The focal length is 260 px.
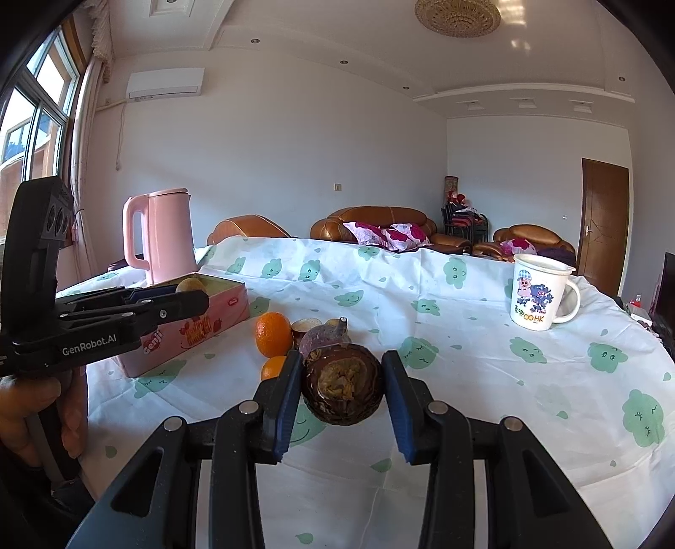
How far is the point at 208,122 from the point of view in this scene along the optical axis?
1.91m

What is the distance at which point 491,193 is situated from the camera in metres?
3.63

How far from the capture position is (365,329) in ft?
1.05

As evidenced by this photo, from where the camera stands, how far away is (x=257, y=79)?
2006 mm

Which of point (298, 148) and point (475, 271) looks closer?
point (475, 271)

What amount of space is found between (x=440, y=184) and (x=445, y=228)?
0.89m

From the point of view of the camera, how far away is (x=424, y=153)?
3.77m

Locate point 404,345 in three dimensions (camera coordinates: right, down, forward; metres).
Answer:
(0.067, 0.057, 0.264)

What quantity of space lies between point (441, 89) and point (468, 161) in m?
1.44

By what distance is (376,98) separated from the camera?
2948 millimetres

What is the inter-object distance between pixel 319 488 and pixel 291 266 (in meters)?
0.46

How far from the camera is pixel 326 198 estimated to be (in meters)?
2.96

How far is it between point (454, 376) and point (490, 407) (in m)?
0.05

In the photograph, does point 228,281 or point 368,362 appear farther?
point 228,281

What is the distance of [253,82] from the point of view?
2.00 metres

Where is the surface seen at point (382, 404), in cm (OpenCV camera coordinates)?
(3.3, 9.0, 19.1)

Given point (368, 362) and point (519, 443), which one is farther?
point (368, 362)

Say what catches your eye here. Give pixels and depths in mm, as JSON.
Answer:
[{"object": "dark brown half fruit", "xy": [342, 389], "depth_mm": 98}, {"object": "white cartoon mug", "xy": [540, 292], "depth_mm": 277}, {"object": "patterned tablecloth", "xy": [464, 338], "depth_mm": 285}, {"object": "pink kettle", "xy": [166, 237], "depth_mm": 478}]
